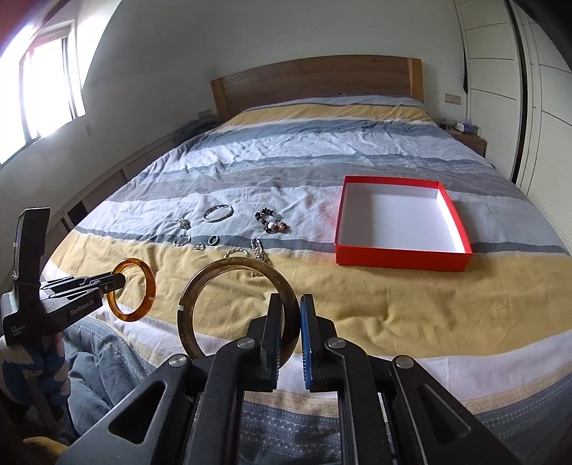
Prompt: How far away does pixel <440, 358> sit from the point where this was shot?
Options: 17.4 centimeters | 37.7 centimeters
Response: 17.4 centimeters

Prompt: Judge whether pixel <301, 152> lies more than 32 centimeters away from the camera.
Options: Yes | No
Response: Yes

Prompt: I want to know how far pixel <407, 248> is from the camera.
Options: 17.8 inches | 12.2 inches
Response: 12.2 inches

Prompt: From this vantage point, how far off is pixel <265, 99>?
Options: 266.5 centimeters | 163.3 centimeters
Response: 163.3 centimeters

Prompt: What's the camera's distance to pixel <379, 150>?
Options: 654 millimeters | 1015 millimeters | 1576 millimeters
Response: 654 millimeters

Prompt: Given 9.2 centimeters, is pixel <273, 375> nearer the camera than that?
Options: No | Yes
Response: Yes

